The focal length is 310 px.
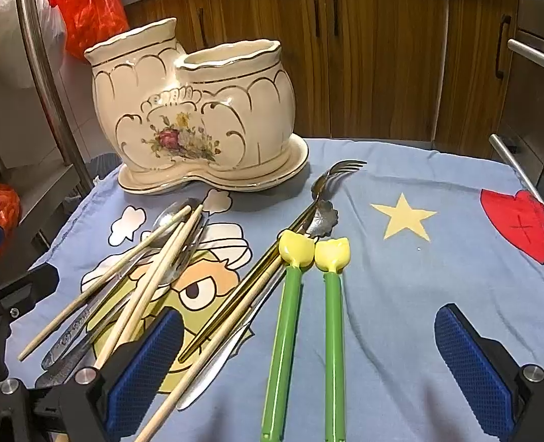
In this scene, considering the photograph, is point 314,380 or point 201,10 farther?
point 201,10

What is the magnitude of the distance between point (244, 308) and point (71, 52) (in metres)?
0.989

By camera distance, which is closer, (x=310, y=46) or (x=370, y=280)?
(x=370, y=280)

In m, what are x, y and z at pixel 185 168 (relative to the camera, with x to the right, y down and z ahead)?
(-0.075, -0.045, 0.262)

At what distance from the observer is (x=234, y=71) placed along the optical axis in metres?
0.190

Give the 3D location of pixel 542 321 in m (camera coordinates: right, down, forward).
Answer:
(0.166, 0.063, 0.132)

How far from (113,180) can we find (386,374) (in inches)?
12.11

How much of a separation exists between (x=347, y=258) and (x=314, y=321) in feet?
0.160

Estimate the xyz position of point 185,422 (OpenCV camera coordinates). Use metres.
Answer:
(-0.048, 0.103, 0.134)

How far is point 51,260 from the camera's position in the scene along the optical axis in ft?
0.766

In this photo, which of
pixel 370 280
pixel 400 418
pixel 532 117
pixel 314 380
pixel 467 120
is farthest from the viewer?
pixel 467 120

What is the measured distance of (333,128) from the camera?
3.757 ft

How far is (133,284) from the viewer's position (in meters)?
0.209

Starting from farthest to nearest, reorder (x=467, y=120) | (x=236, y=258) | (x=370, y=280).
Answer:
(x=467, y=120), (x=236, y=258), (x=370, y=280)

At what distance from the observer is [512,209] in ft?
0.677

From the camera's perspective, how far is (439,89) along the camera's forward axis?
0.934m

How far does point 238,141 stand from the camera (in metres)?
0.218

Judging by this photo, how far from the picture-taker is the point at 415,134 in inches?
42.72

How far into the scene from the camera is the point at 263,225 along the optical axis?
0.238 meters

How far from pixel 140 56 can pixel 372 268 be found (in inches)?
8.84

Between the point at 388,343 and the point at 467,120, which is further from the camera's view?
the point at 467,120

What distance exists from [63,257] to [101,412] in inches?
9.09

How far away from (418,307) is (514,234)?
11.1 centimetres
